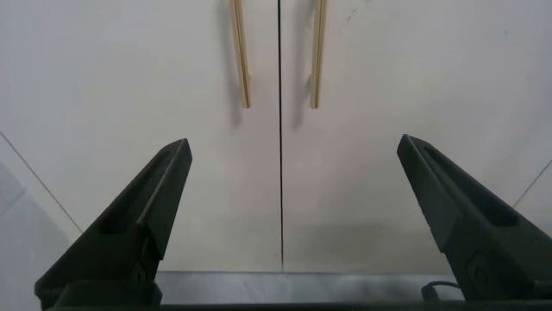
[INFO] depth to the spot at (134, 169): 423 millimetres
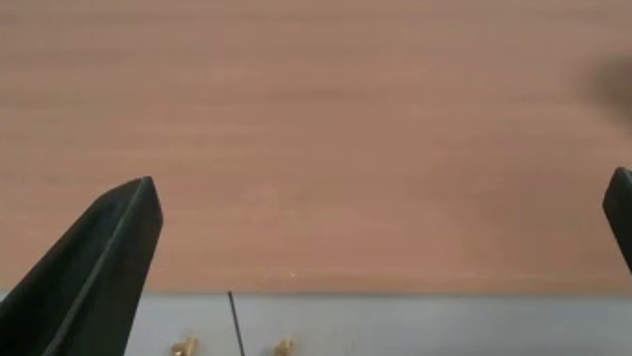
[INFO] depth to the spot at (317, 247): 441 millimetres
